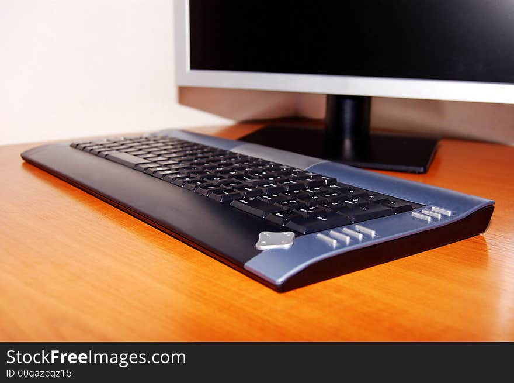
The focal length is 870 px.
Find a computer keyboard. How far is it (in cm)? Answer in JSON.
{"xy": [267, 203], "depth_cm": 60.7}
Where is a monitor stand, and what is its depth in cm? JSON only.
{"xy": [350, 138], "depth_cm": 95.0}
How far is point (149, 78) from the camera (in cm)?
107.5
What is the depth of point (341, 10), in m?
0.882
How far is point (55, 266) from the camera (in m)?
0.570
